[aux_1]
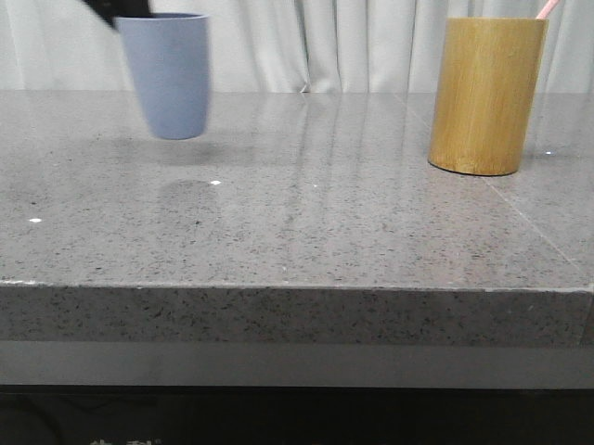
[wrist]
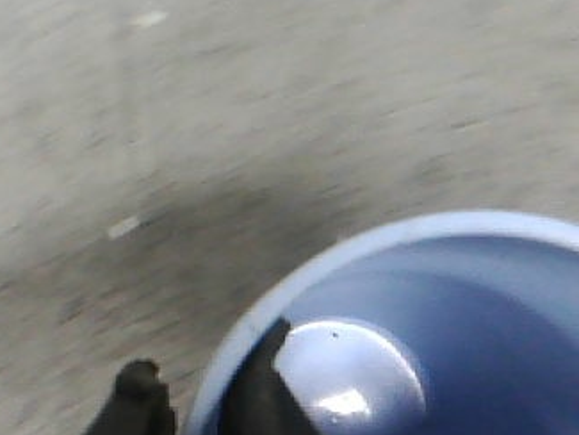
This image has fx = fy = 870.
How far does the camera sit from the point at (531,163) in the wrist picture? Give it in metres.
0.256
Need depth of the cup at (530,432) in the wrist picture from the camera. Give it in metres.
0.163
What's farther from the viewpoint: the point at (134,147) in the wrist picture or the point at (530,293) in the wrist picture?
point at (134,147) in the wrist picture
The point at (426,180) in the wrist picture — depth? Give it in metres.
0.253
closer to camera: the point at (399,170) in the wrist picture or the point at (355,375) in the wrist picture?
point at (355,375) in the wrist picture
